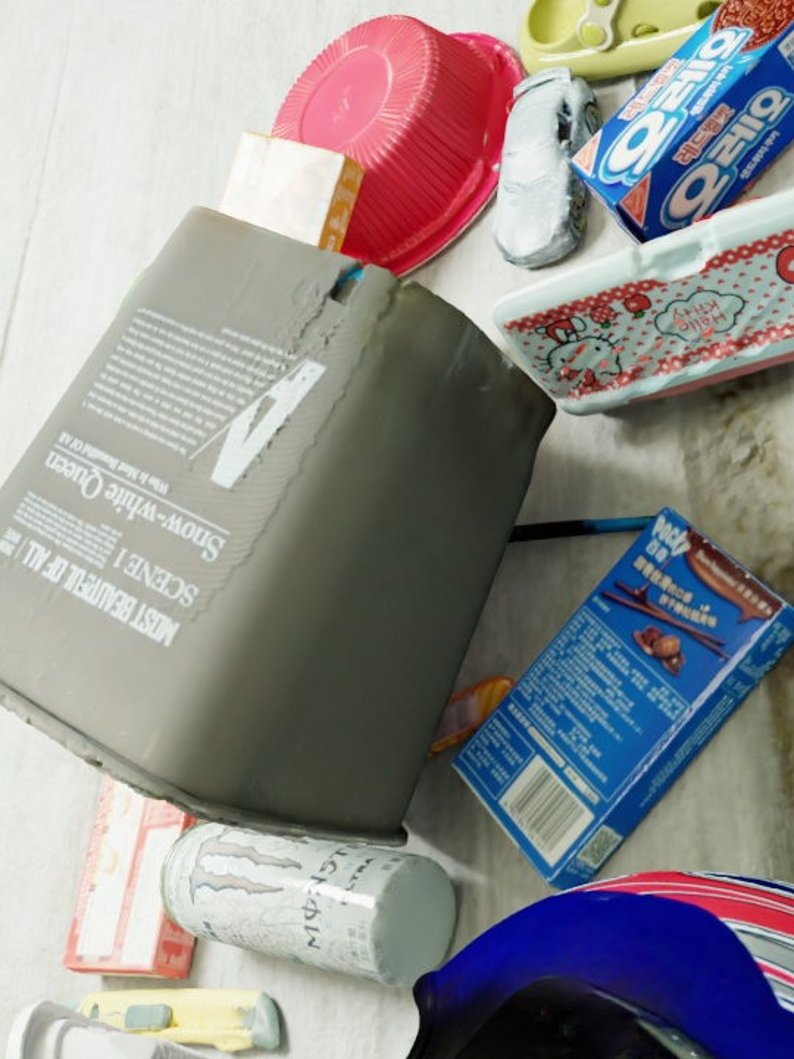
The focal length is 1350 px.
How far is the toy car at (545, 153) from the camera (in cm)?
76.6
